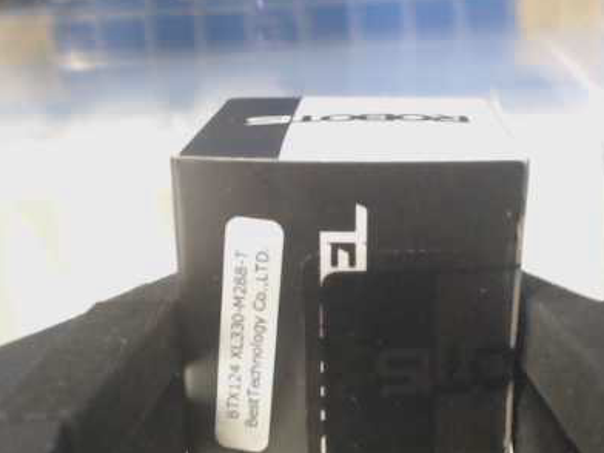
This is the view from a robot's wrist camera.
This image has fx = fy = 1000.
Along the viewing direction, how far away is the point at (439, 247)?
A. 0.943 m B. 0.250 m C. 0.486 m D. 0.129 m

D

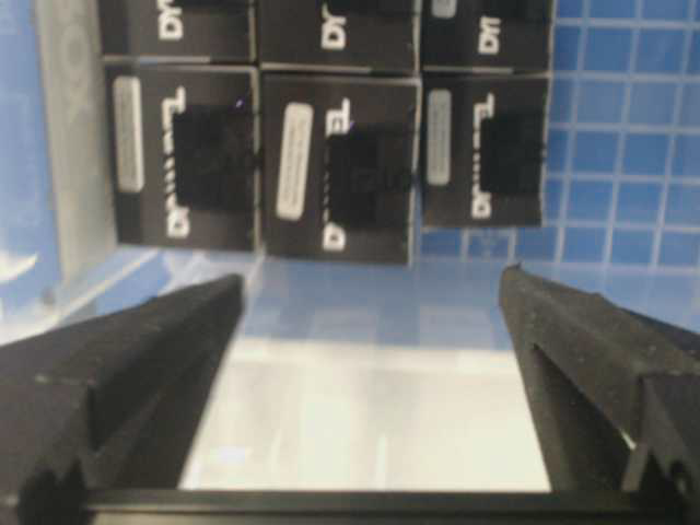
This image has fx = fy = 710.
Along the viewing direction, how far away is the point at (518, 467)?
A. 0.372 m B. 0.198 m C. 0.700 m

A

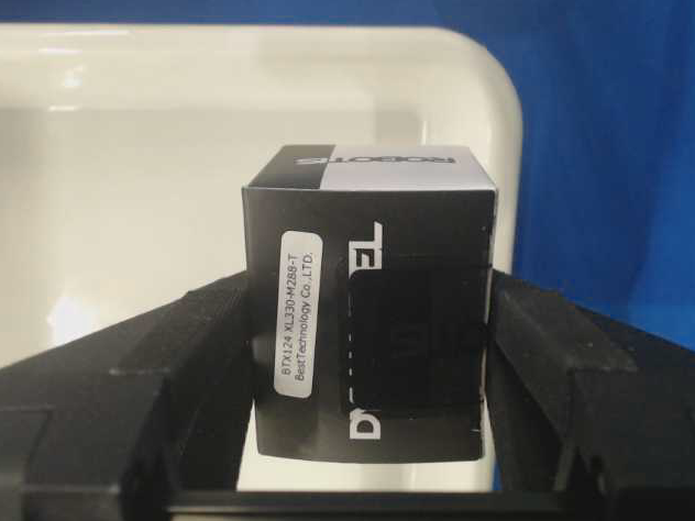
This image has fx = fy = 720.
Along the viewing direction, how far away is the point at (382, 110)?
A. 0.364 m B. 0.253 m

B

